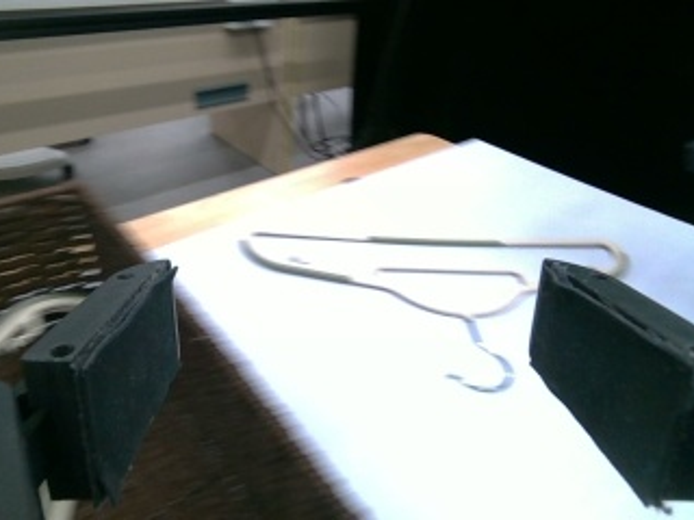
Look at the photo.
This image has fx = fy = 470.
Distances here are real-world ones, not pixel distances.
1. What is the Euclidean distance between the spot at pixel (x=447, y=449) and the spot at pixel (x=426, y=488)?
Around 1.3 inches.
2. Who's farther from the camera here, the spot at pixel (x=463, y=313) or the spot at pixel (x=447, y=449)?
The spot at pixel (x=463, y=313), I'd say.
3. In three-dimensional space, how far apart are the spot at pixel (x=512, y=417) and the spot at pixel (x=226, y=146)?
Somewhere around 77.8 inches.
